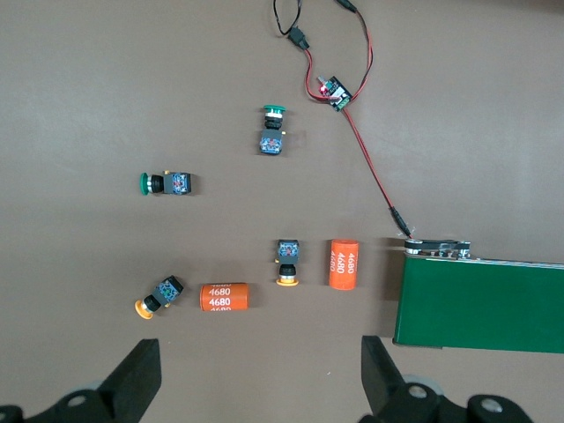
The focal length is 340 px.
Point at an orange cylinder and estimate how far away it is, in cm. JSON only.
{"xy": [344, 263], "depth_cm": 57.4}
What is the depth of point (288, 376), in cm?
64.8
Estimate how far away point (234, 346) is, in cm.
63.7
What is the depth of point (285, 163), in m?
0.59
